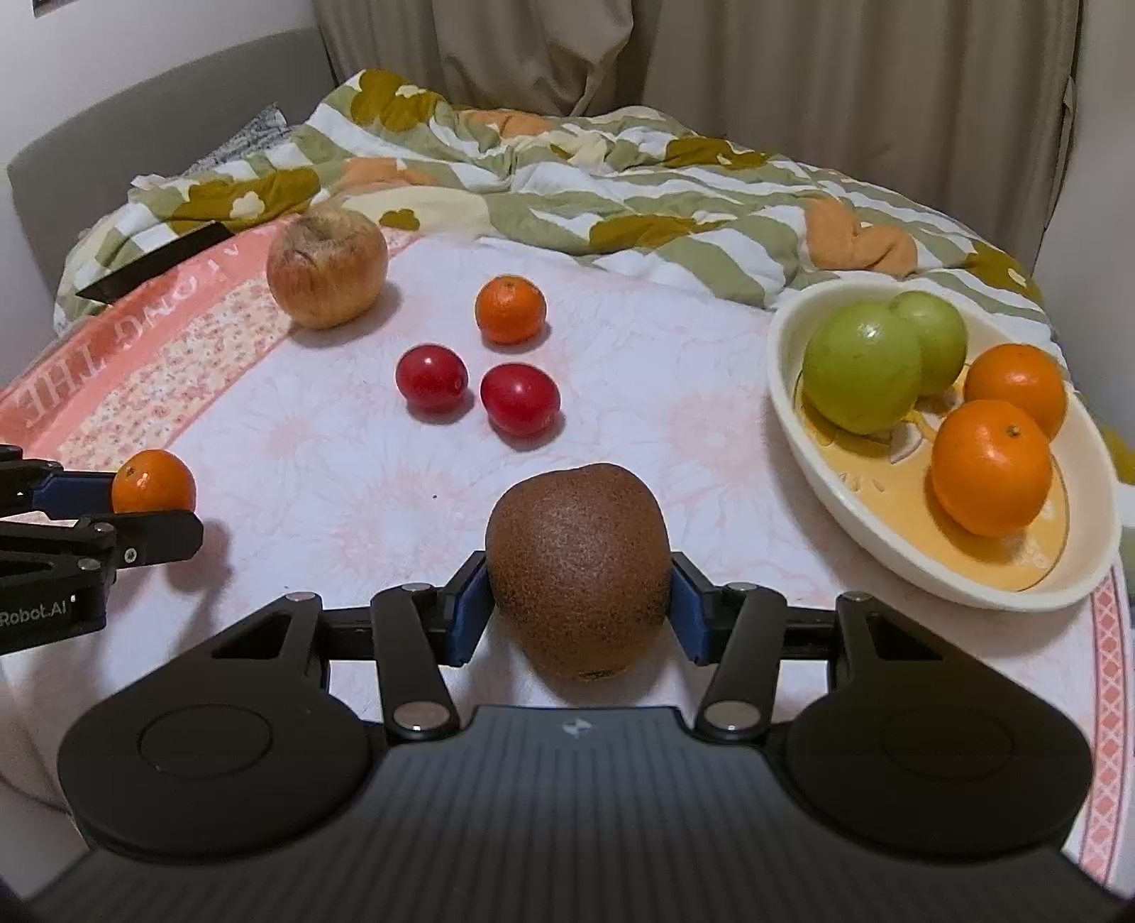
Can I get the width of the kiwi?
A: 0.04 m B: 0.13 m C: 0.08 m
A
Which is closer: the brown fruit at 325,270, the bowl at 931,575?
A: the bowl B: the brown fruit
A
